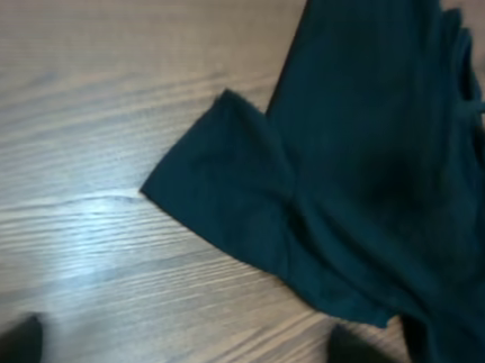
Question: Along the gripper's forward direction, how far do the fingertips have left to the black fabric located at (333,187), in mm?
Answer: 341

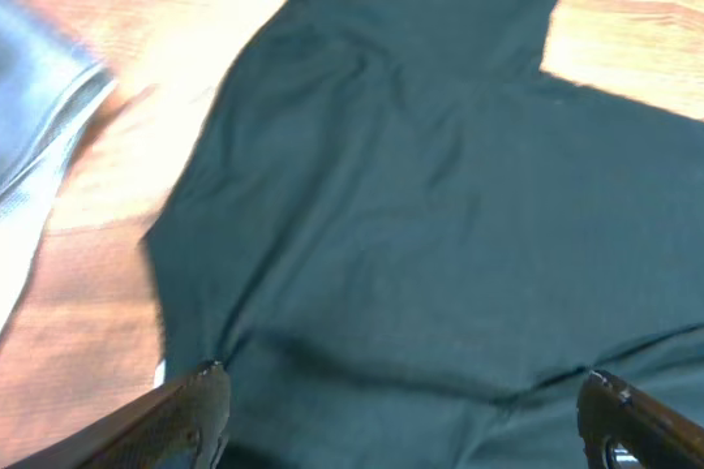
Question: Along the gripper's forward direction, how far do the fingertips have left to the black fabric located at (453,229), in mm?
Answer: 197

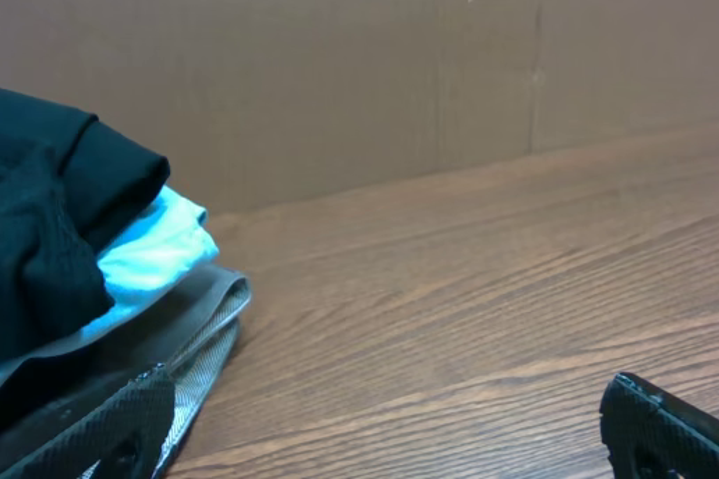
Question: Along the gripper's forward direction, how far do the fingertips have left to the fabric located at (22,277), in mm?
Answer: 73

